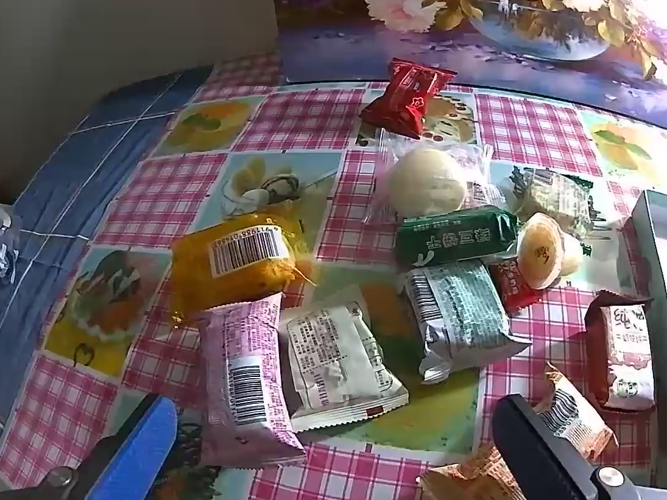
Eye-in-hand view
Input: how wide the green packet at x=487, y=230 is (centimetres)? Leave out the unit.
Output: 2.9
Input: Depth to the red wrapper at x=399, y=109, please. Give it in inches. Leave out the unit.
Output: 12.3
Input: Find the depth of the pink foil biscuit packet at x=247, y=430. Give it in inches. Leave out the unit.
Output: 7.0
